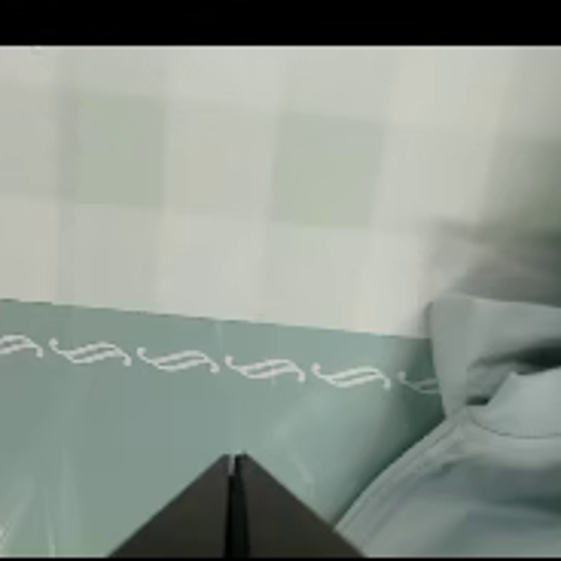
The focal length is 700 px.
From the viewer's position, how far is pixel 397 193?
0.283 meters

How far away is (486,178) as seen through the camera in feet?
0.932

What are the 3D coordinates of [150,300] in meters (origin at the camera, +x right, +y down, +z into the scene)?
(-0.053, 0.008, 0.285)

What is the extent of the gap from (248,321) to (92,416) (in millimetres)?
80

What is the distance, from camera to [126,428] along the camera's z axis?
0.979ft

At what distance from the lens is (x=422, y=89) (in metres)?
0.273

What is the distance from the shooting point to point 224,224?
280 millimetres

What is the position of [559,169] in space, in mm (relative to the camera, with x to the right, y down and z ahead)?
(108, -43, 286)

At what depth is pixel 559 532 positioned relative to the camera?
32.3 centimetres

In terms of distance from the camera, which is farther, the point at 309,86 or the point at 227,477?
the point at 309,86

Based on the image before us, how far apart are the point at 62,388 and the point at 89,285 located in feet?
0.158

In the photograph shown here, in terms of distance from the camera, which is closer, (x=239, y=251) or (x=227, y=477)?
(x=227, y=477)

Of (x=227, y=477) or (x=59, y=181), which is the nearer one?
(x=227, y=477)

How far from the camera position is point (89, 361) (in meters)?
0.289

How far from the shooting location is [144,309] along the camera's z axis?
286 millimetres

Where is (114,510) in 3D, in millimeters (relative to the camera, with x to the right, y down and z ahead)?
(-76, 105, 308)

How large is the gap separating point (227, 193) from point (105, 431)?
11.7 centimetres

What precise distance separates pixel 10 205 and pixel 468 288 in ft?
0.615

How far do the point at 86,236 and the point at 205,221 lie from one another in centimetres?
4.8

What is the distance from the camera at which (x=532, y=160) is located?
284mm

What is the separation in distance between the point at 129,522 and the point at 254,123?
0.607 feet
